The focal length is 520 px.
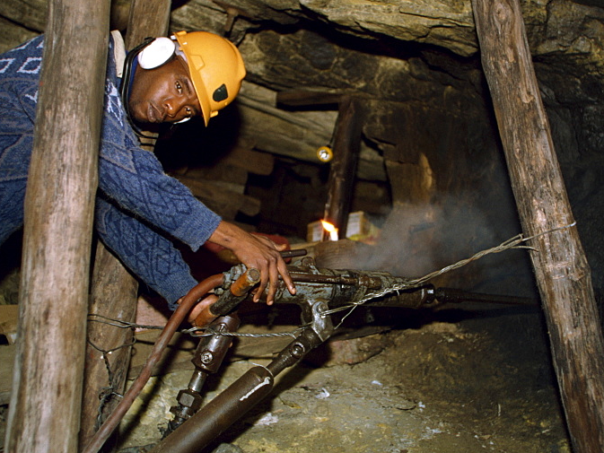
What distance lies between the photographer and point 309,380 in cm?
339

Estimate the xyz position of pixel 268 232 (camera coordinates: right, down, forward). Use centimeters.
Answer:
(-47, 10, 755)

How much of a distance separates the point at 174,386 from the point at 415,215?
2.58 metres

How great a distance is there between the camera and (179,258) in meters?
2.80

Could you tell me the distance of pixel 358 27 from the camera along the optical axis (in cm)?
370

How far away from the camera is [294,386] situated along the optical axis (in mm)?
3314

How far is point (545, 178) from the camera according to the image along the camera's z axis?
7.68 ft

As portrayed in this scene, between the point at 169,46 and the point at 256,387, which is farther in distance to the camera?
the point at 169,46

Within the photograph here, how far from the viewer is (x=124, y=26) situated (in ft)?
12.3

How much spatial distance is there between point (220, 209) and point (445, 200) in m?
2.31

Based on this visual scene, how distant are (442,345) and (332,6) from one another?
8.22 ft

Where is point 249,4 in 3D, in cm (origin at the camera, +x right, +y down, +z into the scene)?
(-37, -158, 379)

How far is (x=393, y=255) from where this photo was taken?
4.42 meters

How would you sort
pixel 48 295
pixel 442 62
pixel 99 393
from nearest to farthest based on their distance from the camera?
pixel 48 295 < pixel 99 393 < pixel 442 62

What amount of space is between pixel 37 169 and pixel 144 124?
114cm

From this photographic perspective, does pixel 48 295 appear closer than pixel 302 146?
Yes

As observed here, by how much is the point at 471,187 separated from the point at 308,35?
1835mm

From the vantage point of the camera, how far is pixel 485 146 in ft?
13.5

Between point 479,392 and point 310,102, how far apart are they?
3.02m

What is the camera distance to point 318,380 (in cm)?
341

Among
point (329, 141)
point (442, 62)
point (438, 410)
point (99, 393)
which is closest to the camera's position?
point (99, 393)

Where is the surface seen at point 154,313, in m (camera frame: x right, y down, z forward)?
(-0.89, 0.54, 3.19)

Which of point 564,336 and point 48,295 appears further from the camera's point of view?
point 564,336
